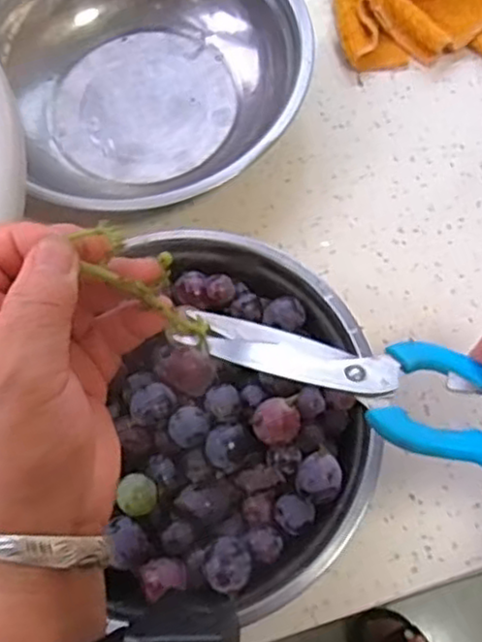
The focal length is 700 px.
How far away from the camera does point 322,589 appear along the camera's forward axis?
1.325 ft

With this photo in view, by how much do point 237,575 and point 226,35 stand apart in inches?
15.40

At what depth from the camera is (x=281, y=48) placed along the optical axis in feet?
1.619

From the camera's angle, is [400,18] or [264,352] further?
[400,18]

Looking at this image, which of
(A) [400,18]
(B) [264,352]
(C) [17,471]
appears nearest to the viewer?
(C) [17,471]

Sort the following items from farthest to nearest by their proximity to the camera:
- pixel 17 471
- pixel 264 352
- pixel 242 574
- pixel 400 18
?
pixel 400 18 > pixel 242 574 > pixel 264 352 > pixel 17 471

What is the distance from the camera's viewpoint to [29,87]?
0.527 m

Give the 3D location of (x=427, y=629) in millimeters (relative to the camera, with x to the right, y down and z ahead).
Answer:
(296, 488, 1108)

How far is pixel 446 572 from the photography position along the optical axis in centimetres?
40.4

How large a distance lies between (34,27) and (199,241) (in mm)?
221

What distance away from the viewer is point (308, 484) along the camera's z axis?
37.6 cm

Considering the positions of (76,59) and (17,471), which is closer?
(17,471)

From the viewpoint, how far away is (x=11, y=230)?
0.246 meters

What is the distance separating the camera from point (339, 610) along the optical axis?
399 mm

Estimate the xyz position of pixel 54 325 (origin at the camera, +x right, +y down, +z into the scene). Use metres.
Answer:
(-0.057, 0.001, 0.218)

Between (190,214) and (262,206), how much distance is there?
5.1 cm

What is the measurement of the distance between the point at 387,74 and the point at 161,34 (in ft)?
0.586

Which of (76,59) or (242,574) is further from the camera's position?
(76,59)

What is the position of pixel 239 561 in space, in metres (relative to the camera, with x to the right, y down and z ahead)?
(-0.001, 0.124, 0.364)

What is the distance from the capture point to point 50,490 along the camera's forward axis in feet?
0.696

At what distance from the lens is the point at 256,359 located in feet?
1.020

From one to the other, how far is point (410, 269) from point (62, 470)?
318 mm

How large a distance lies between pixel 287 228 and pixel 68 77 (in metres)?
0.209
